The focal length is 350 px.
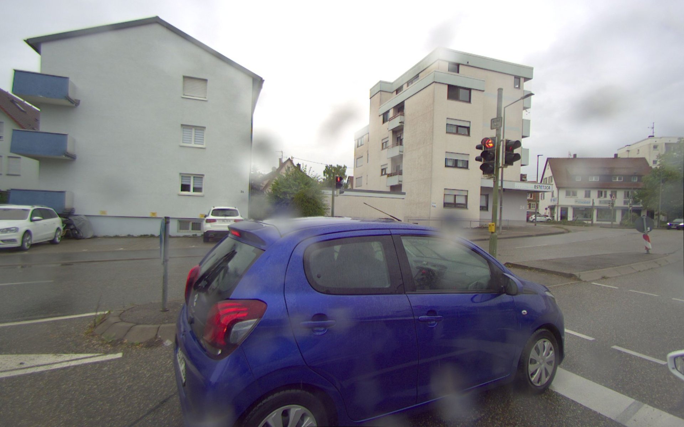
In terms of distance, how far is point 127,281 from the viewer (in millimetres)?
18719

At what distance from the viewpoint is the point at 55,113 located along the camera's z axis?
1756 centimetres

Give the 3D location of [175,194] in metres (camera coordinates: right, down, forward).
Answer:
(-9.39, -1.14, 19.48)

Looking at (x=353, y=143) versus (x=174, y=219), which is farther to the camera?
(x=353, y=143)

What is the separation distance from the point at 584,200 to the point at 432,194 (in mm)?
53844

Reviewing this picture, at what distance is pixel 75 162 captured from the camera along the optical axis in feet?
58.7

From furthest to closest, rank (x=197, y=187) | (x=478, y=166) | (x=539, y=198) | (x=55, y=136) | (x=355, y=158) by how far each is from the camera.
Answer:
(x=539, y=198) → (x=355, y=158) → (x=197, y=187) → (x=55, y=136) → (x=478, y=166)

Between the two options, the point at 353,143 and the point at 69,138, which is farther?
the point at 353,143

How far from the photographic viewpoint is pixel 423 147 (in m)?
30.3

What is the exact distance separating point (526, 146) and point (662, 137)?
53647mm

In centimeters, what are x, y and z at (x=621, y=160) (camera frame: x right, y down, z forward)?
(5477, -1060, 6933)

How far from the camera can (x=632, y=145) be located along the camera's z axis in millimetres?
72226

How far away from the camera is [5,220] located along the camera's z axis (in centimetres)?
1117

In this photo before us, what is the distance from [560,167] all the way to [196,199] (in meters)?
72.7

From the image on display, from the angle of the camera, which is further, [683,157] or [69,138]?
[683,157]

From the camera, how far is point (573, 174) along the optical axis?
68102 millimetres

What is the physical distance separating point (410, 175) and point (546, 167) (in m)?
54.3

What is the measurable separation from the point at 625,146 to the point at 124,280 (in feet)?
303

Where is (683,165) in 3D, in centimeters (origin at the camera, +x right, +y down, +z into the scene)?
(5263, -749, 5450)

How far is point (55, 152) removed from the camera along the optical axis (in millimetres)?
16674

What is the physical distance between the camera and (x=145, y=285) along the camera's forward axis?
18822 mm

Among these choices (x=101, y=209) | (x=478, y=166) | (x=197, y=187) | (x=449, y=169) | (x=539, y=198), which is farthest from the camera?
(x=539, y=198)

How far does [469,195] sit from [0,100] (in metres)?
41.0
